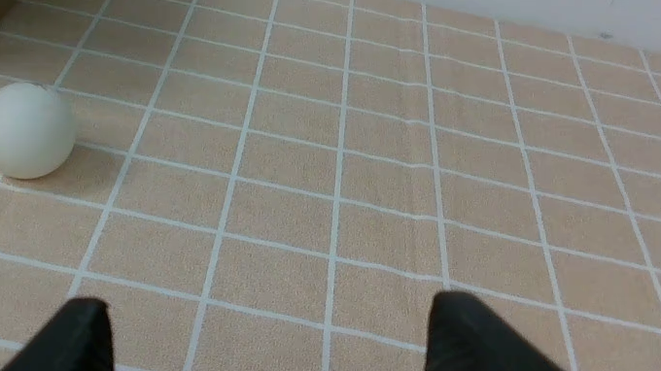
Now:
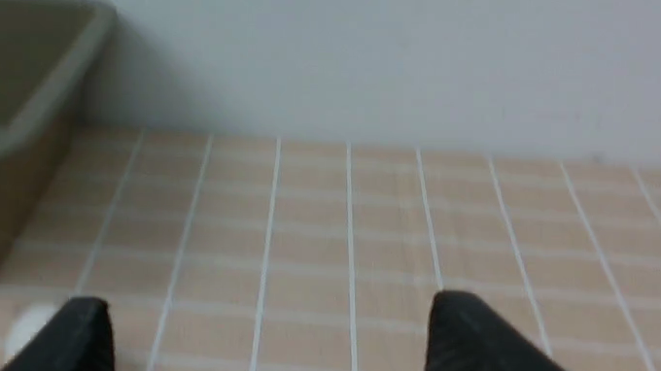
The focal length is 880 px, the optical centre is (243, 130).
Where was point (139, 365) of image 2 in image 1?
[115, 161]
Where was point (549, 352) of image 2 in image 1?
[536, 205]
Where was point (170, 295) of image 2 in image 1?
[153, 103]
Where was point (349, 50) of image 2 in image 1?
out of view
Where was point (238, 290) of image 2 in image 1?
[224, 108]
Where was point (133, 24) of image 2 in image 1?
out of view
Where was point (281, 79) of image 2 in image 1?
out of view
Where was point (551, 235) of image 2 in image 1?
[550, 101]
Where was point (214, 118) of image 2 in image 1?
out of view
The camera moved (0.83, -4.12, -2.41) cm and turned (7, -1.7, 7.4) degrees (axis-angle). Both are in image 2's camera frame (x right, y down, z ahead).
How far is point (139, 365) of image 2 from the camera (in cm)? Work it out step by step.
In image 1: (115, 161)
Lens distortion: small
With the camera's turn undone = (115, 161) rotated by (-7, 1.7, -7.4) degrees = (152, 284)
Disparity in y = 284 - 365 = -81 px
Pixels from centre = 284 - 130 = 154 px
Depth = (focal length × move down - pixels from centre × move ahead) / disparity = (880 × (-4.12) - 154 × (-2.41)) / (-81) = (-3625.6 - (-371.14)) / (-81) = -3254.46 / (-81) = 40.2 cm
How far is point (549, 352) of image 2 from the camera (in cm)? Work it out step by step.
In image 1: (536, 205)
Lens distortion: small
With the camera's turn undone = (536, 205) rotated by (-7, 1.7, -7.4) degrees = (585, 275)
Disparity in y = 275 - 352 = -77 px
Pixels from centre = 275 - 130 = 145 px
Depth = (focal length × move down - pixels from centre × move ahead) / disparity = (880 × (-4.12) - 145 × (-2.41)) / (-77) = (-3625.6 - (-349.45)) / (-77) = -3276.15 / (-77) = 42.5 cm
